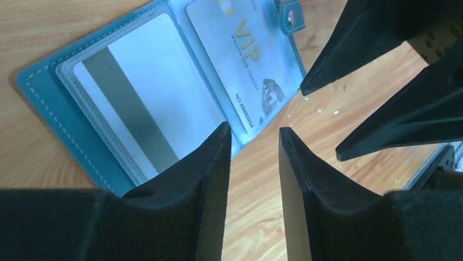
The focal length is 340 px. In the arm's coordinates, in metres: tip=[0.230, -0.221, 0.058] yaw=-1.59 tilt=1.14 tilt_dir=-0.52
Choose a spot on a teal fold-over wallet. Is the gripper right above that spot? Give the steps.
Teal fold-over wallet: at (58, 102)
Where the gripper would land: (199, 125)
Offset right in the picture: about -0.067 m
Offset up in the picture: about 0.011 m
Picture right, in the arm's axes = (cos(yaw), sin(yaw)) = (cos(-1.59), sin(-1.59)) = (-0.019, -1.000)
Picture up, in the arm's axes = (-sin(yaw), cos(yaw)) = (1.000, -0.019)
Move = offset right * picture right + offset up * picture up = -0.067 * (-0.019, -1.000) + 0.011 * (1.000, -0.019) = (0.012, 0.067) m
Target = tip + move = (0.230, -0.221) + (0.012, 0.067) = (0.242, -0.154) m
Length of the move = sqrt(0.012^2 + 0.067^2) = 0.068 m
Lined up (within 0.02 m)? 0.068 >= 0.02, so no
